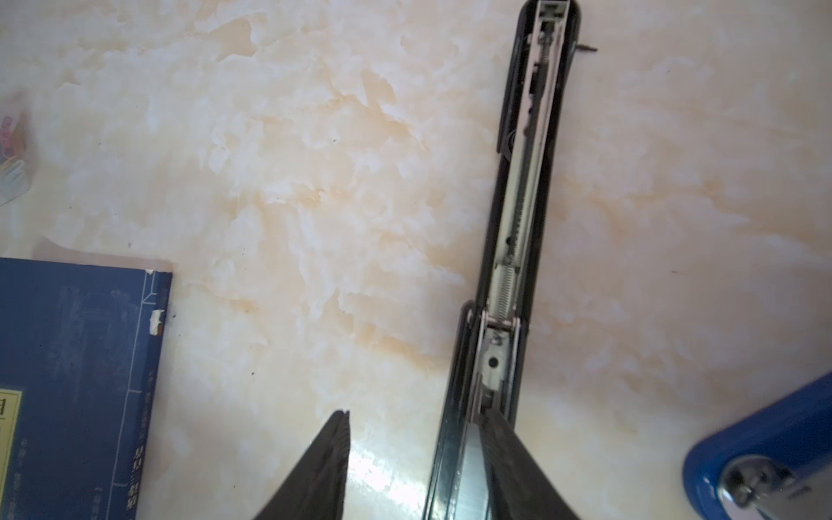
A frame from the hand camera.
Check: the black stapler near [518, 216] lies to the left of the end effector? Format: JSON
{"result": false}

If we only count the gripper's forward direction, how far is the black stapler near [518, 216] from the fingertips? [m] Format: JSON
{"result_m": 0.059}

